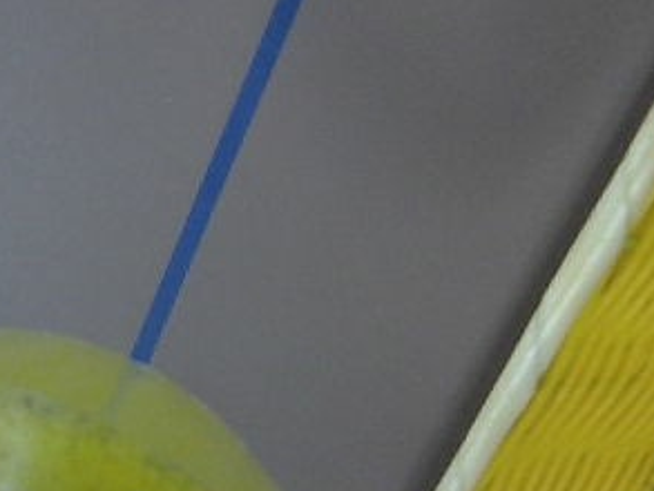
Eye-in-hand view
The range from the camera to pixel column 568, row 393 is 0.29 m.
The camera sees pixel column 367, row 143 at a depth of 0.37 m.
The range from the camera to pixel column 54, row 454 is 0.10 m.
